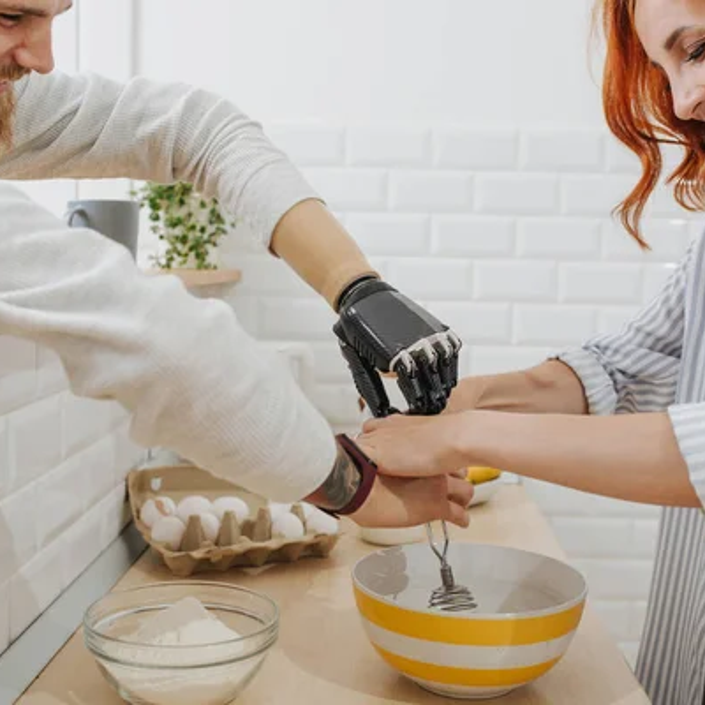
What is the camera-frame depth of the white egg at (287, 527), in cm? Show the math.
Edges: (271, 526), (304, 526)
True size across the line of sight ~ 5.0 cm
Size in pixels = 304 - 271 = 33 px
Focal length ~ 1010 px
Distance = focal length * true size / size in pixels = 1010 * 5.0 / 33 = 153.0 cm
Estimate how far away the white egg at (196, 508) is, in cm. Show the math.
Edges: (176, 513), (210, 501)
True size across the line of sight ~ 5.6 cm
Size in pixels = sqrt((210 - 176)**2 + (513 - 501)**2) = 36 px
Distance = focal length * true size / size in pixels = 1010 * 5.6 / 36 = 157.1 cm
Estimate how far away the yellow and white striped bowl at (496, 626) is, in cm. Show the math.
Edges: (353, 595), (586, 595)
True size across the line of sight ~ 24.9 cm
Size in pixels = 586 - 353 = 233 px
Distance = focal length * true size / size in pixels = 1010 * 24.9 / 233 = 107.9 cm
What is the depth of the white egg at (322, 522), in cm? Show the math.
Edges: (305, 515), (337, 531)
True size across the line of sight ~ 5.6 cm
Size in pixels = sqrt((337 - 305)**2 + (531 - 515)**2) = 36 px
Distance = focal length * true size / size in pixels = 1010 * 5.6 / 36 = 157.1 cm
